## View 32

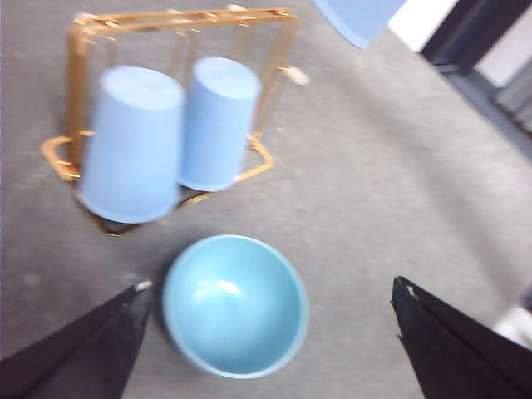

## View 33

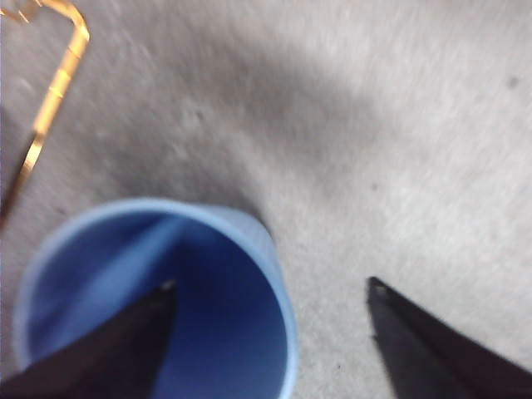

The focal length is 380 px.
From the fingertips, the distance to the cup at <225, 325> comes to 6 cm.
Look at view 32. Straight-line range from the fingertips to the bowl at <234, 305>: 24 cm.
